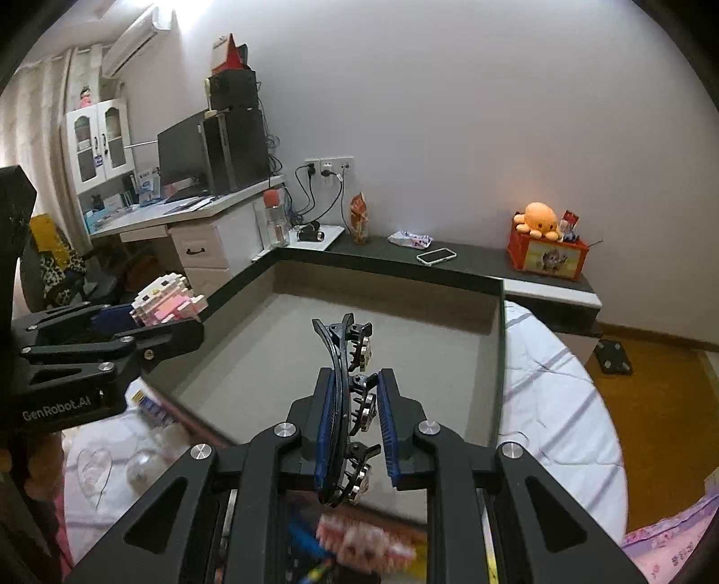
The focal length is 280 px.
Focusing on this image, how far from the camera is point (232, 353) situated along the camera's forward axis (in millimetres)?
267

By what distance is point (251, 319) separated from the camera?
312 millimetres

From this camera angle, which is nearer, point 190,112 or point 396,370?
point 396,370

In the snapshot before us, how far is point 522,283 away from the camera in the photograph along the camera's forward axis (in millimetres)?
884

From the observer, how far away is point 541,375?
0.210m

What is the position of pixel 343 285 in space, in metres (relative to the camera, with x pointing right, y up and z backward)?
(-0.012, 0.027, -0.324)

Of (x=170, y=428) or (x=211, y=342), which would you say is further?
(x=211, y=342)

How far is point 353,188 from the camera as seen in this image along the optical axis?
119.5cm

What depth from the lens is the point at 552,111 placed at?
2.242 ft

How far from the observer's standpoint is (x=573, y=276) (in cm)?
86.9

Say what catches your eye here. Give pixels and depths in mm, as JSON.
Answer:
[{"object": "hair clip", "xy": [346, 404], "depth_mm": 98}]

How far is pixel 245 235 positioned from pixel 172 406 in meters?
1.018

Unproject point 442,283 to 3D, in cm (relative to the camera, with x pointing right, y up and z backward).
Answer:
(9.1, 2.6, -27.6)

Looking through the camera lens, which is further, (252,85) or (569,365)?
(252,85)

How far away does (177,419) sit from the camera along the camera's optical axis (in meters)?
0.186

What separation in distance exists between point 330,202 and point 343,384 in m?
1.281

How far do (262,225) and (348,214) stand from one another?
41.1 centimetres

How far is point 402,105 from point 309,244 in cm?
72.9
